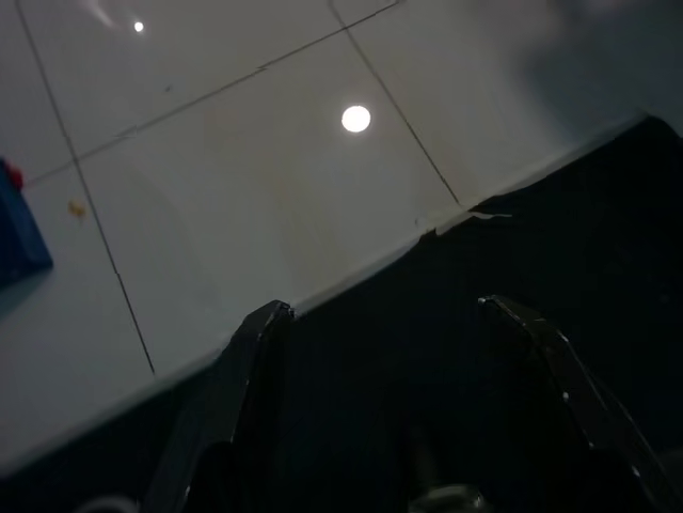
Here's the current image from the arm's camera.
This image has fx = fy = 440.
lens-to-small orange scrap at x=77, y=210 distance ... 746 millimeters.
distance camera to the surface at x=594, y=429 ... 68 millimeters.
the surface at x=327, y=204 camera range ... 720 millimeters.
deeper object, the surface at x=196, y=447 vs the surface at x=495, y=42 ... The surface at x=495, y=42.
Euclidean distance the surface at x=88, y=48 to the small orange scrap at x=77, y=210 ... 345 millimeters.
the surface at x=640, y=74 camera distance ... 796 millimeters.
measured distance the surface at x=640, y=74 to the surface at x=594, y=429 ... 949 millimeters.
